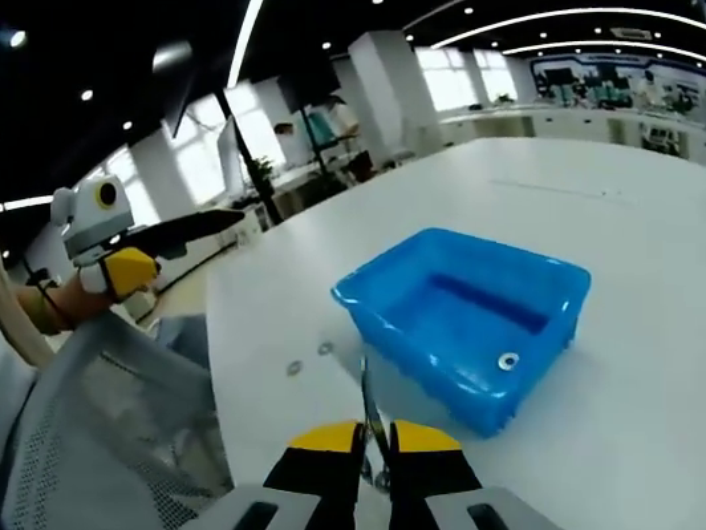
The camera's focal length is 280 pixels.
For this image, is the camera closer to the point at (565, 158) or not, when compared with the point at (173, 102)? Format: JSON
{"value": true}
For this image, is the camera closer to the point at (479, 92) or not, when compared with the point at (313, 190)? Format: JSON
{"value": false}
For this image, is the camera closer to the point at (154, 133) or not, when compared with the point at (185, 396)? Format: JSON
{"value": false}
